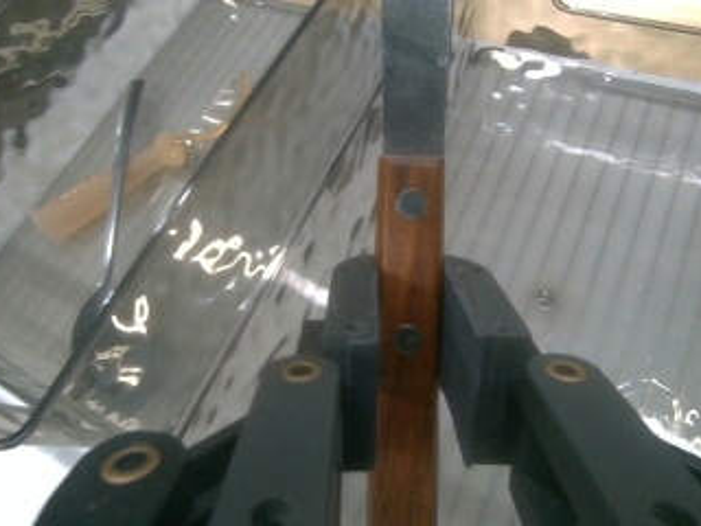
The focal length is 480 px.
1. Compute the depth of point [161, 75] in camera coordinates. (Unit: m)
0.293
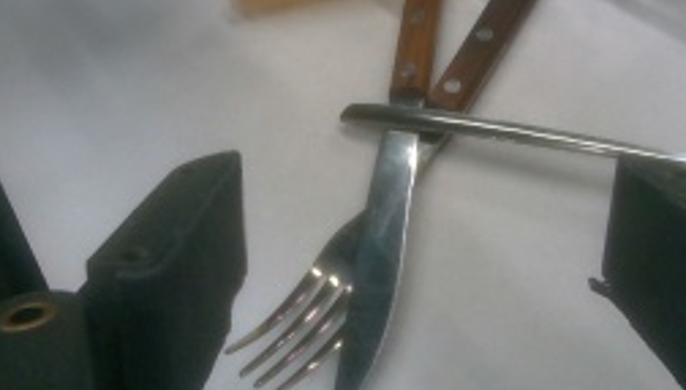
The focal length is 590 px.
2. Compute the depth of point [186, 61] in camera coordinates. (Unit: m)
0.254
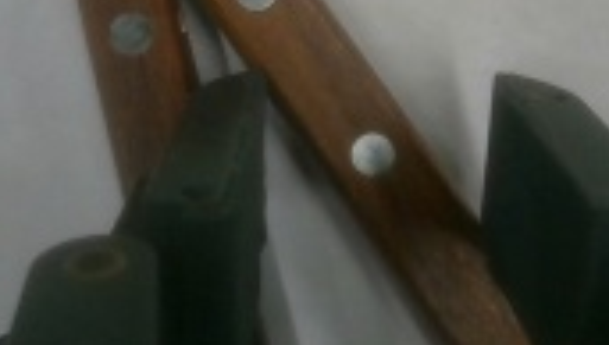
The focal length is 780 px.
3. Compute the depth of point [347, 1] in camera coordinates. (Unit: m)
0.115
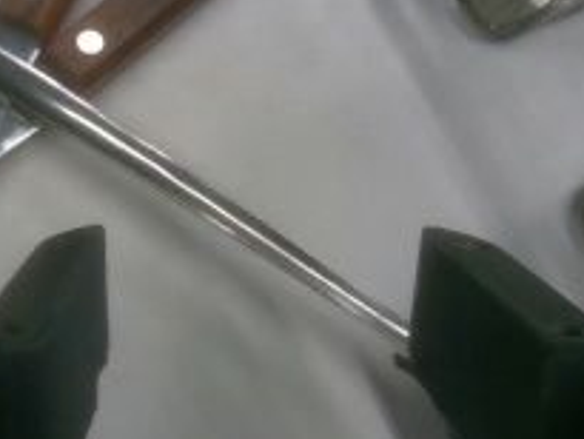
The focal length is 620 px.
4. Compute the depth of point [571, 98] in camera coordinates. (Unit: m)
0.181
